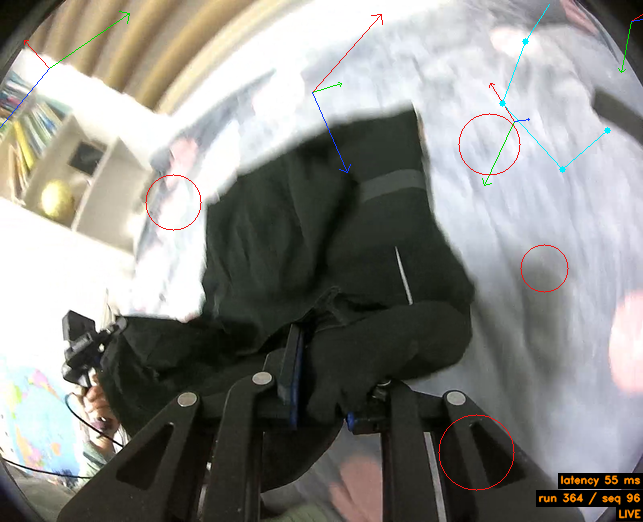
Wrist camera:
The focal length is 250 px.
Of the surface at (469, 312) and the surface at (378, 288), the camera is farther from the surface at (378, 288).
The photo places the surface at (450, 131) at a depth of 12 inches.
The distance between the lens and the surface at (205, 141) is 33 inches.
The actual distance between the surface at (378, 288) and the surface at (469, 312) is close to 4 inches.
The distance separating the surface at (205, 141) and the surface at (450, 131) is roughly 36 inches.
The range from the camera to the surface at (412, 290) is 10 inches.
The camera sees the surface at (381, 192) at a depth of 12 inches.
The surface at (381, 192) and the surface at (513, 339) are 9 inches apart.
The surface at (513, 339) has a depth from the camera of 7 inches.
